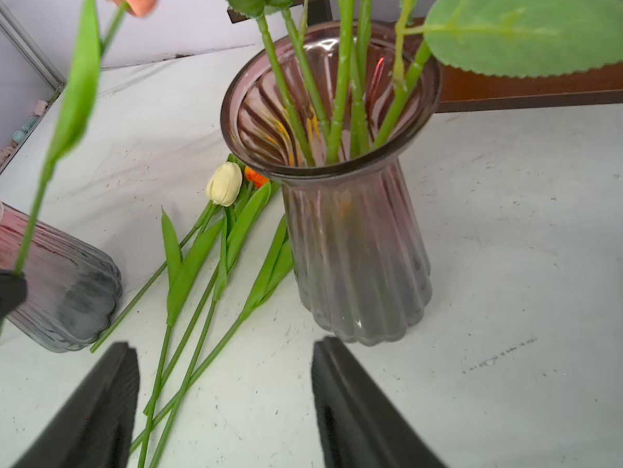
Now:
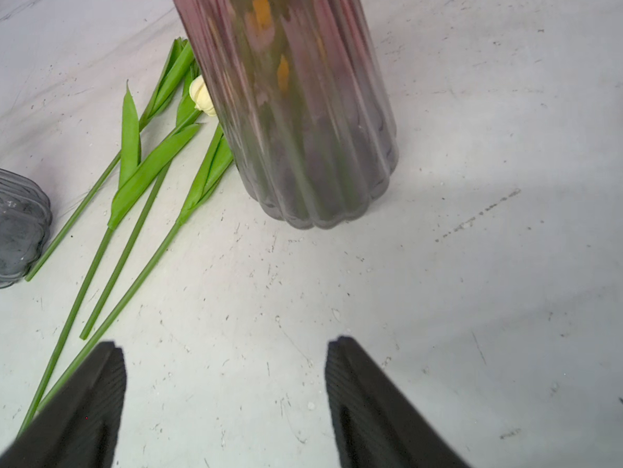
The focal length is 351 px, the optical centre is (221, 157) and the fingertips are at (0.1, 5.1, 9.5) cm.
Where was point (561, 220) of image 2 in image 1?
[571, 371]
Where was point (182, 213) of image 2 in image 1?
[245, 311]
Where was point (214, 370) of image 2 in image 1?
[263, 460]
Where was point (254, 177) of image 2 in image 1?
[315, 296]
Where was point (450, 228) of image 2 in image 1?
[476, 363]
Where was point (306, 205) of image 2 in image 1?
[353, 323]
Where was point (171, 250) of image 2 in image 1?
[230, 342]
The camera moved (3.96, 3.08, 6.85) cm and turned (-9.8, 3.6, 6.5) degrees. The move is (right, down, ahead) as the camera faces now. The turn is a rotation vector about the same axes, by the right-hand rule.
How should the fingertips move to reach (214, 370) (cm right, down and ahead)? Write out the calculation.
Same point in image 1: (263, 460)
Lens distortion: small
With the camera's turn undone = (263, 460) rotated by (9.8, -3.6, -6.5) degrees = (264, 362)
Disparity in x = 264 - 214 = 50 px
Pixels from centre = 264 - 221 = 43 px
Depth = (focal length * move right - pixels from centre * move ahead) / disparity = (351 * 3.96 - 43 * 6.85) / 50 = (1389.96 - 294.55) / 50 = 1095.41 / 50 = 21.9 cm
Right of the camera ~ -0.4 cm
Down from the camera ~ 12.3 cm
Offset = (right, down, depth) - fingertips = (-0.4, 12.3, 21.9) - (0.1, 5.1, 9.5) = (-0.5, 7.2, 12.4) cm
Between the fingers? no
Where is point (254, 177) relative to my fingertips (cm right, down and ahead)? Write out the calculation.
Same point in image 1: (315, 296)
Lens distortion: small
With the camera's turn undone = (315, 296) rotated by (9.8, -3.6, -6.5) degrees = (299, 220)
Disparity in x = 299 - 254 = 45 px
Pixels from centre = 299 - 221 = 78 px
Depth = (focal length * move right - pixels from centre * move ahead) / disparity = (351 * 3.96 - 78 * 6.85) / 45 = (1389.96 - 534.3) / 45 = 855.66 / 45 = 19.0 cm
Right of the camera = (x - centre x) * depth / focal length = (254 - 221) * 19.0 / 351 = 1.8 cm
Down from the camera = (y - centre y) * depth / focal length = (177 - 157) * 19.0 / 351 = 1.1 cm
Offset = (right, down, depth) - fingertips = (1.8, 1.1, 19.0) - (0.1, 5.1, 9.5) = (1.7, -4.0, 9.5) cm
Between the fingers? no
